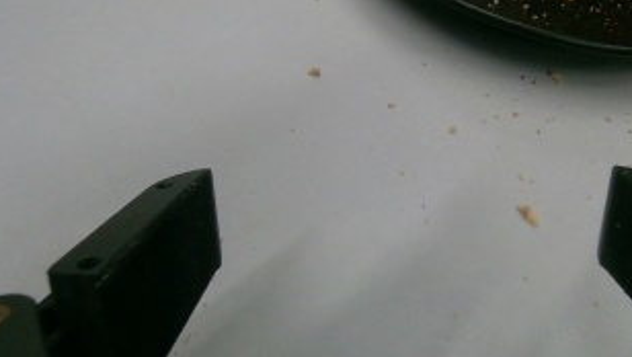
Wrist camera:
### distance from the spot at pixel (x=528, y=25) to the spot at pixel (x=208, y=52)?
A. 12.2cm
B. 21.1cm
A

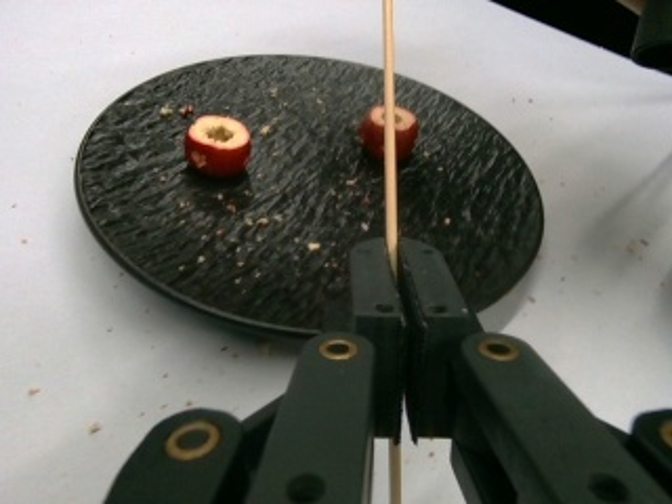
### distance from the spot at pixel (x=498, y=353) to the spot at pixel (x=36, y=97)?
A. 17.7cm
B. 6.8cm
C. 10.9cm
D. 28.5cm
D

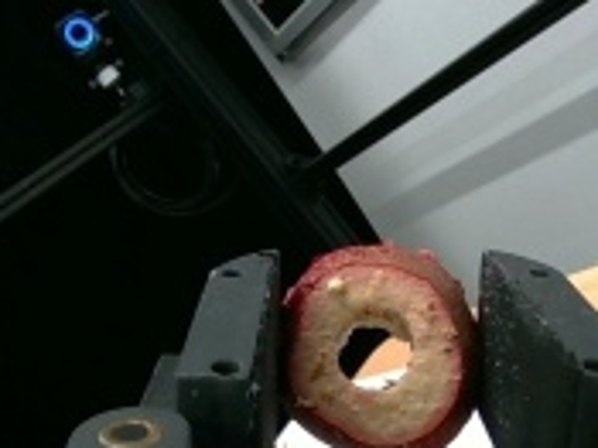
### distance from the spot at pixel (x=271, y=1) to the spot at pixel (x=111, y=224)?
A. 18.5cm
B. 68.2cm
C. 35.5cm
B

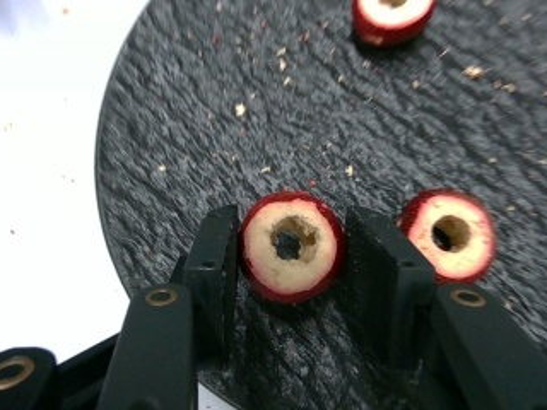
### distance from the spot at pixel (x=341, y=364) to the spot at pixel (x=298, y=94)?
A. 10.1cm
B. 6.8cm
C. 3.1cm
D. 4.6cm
A

